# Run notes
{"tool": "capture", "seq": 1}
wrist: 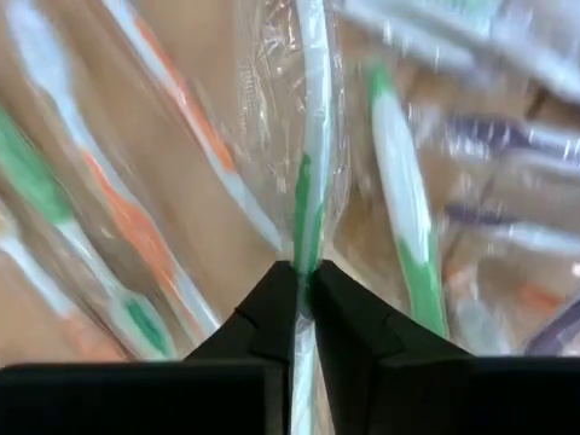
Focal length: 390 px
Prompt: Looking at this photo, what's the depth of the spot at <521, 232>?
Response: 14.8 centimeters

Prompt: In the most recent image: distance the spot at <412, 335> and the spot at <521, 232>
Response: 10.5 centimeters

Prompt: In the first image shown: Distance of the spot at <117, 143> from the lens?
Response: 13.9 centimeters

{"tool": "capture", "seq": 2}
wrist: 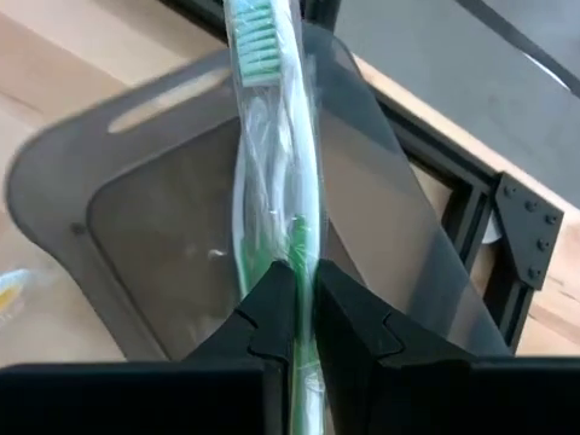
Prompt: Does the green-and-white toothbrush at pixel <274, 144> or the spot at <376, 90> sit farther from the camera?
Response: The spot at <376, 90>

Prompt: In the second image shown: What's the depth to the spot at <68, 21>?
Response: 19.9 centimeters

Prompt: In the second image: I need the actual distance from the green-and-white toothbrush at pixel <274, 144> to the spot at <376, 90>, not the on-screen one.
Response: 15.8 centimeters

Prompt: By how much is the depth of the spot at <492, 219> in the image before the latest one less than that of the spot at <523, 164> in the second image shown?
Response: 131.1 centimeters

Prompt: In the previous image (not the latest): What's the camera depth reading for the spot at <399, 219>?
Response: 13.9 centimeters

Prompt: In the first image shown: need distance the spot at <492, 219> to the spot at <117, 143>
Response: 14.0 centimeters

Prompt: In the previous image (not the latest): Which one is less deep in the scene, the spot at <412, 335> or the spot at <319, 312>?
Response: The spot at <412, 335>

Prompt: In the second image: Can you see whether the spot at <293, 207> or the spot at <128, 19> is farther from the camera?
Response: The spot at <128, 19>

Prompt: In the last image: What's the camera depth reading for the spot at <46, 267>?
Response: 18.8 centimeters

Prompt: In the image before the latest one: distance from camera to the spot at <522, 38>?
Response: 13.7 centimeters

